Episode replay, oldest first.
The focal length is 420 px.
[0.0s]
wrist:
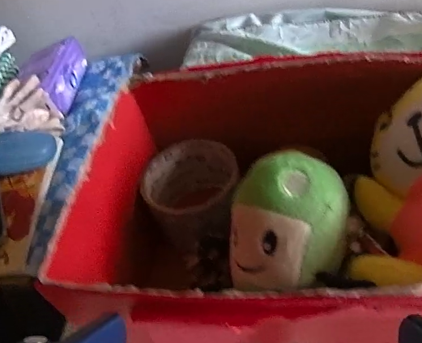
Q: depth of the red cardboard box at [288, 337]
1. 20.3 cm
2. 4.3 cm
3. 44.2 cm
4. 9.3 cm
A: 1. 20.3 cm
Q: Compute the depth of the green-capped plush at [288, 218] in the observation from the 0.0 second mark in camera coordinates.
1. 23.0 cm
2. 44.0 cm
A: 1. 23.0 cm
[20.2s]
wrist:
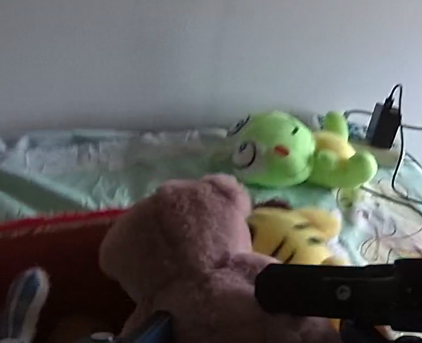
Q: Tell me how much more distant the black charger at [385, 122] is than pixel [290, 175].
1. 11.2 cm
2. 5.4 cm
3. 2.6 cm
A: 1. 11.2 cm
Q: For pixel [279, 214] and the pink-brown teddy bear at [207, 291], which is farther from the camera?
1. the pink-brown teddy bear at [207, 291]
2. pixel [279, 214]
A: 2. pixel [279, 214]
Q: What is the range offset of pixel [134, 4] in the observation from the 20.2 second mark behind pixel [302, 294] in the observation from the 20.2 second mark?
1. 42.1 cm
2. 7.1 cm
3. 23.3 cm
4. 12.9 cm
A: 1. 42.1 cm
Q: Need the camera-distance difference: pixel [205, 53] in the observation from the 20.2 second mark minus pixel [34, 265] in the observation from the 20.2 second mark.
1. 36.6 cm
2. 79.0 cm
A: 1. 36.6 cm
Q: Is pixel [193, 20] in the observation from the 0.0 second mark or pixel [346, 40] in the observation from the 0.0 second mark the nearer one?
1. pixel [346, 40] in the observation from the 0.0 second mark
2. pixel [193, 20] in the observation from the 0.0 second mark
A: 1. pixel [346, 40] in the observation from the 0.0 second mark
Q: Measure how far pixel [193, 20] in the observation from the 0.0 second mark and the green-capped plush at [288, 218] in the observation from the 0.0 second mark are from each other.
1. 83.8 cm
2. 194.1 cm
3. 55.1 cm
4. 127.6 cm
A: 3. 55.1 cm
